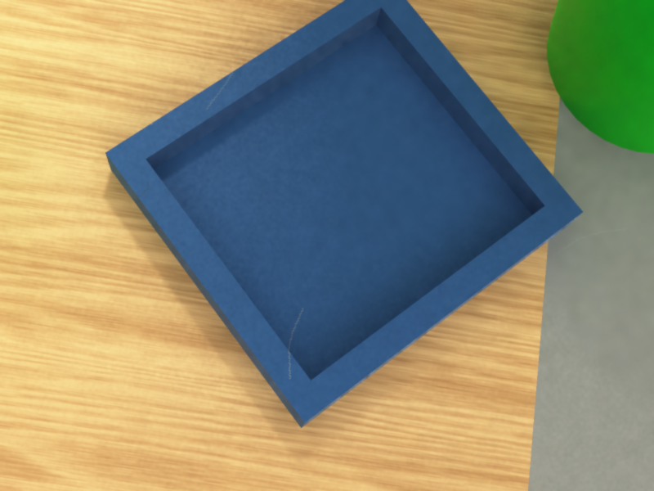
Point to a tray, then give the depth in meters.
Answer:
(341,196), 0.288 meters

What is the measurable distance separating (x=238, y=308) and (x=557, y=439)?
0.318 feet

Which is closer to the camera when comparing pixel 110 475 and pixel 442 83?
pixel 110 475

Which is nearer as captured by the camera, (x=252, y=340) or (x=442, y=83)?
(x=252, y=340)

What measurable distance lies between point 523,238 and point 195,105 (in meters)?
0.100

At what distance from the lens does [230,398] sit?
0.272 metres

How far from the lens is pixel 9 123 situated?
28.8 cm

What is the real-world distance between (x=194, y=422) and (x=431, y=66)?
0.402 ft

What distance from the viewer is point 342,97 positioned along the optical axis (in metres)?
0.297

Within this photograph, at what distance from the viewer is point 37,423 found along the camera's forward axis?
266mm

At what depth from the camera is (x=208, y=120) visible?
28.1cm

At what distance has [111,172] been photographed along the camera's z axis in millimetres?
287

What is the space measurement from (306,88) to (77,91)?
6.8 cm

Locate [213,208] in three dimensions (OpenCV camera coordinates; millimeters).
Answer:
(-32, -11, 284)

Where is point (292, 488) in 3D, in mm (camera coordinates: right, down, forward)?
(-9, 65, 267)

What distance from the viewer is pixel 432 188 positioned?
29.2 centimetres

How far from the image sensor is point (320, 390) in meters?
0.261

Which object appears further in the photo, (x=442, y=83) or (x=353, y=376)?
(x=442, y=83)
